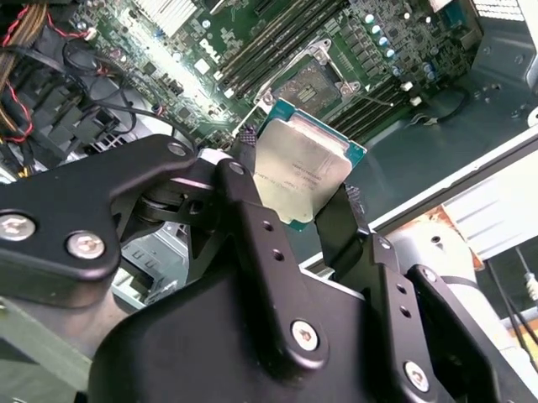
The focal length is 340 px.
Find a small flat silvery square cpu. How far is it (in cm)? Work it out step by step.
Position in the image: (303, 168)
Opposite edges: (255, 142), (335, 192)
Span in the image = sqrt((335 - 255)^2 + (192 - 142)^2) = 94 px
Physical span ≈ 4.2 cm
Distance = focal length * physical span / span in the image = 340 * 4.2 / 94 = 15.2 cm
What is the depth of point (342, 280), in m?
0.119
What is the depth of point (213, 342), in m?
0.061
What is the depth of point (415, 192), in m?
0.269
